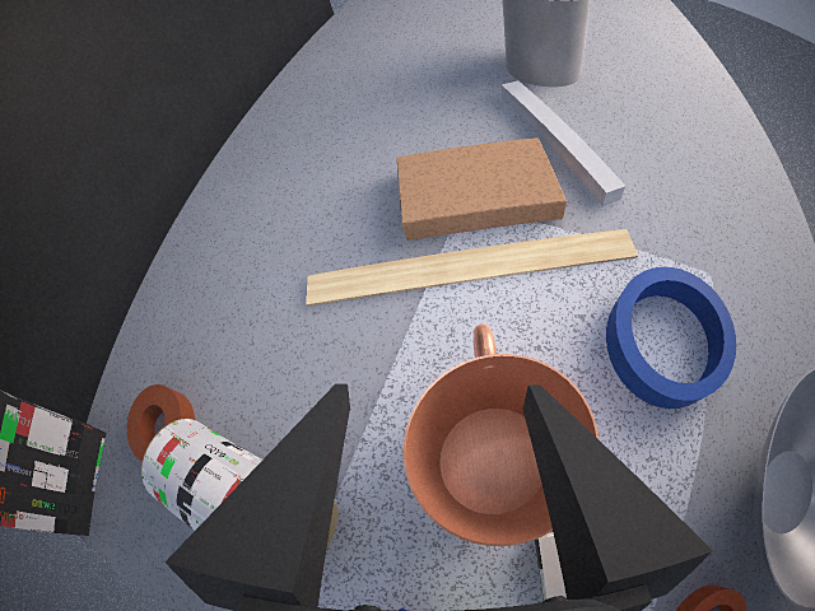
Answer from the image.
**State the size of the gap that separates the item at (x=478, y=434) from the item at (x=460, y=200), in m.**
Around 0.109m

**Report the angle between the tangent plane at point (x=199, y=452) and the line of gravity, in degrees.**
Around 51°

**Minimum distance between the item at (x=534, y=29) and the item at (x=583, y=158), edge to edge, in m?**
Around 0.027m

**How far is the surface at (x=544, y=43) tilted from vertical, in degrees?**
Around 1°

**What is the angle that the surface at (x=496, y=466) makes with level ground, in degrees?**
Around 0°

